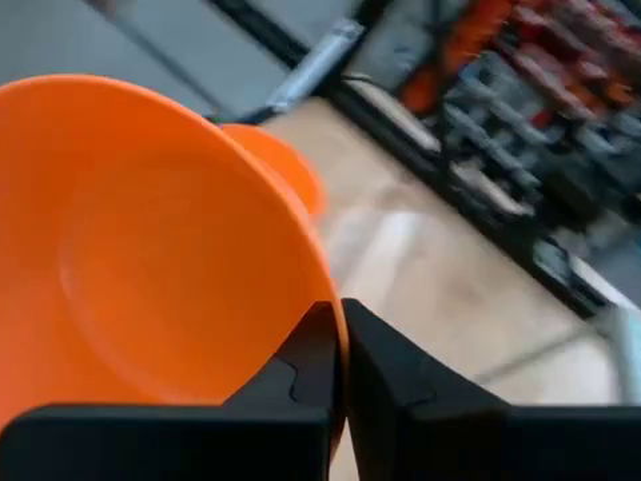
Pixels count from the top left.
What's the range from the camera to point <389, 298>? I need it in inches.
17.8in.
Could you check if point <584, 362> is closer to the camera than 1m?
Yes.
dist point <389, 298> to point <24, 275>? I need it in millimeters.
366mm.
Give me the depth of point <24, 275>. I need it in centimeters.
12.9cm.
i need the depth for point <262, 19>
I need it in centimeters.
68.9cm.
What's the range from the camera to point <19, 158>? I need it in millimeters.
112mm.
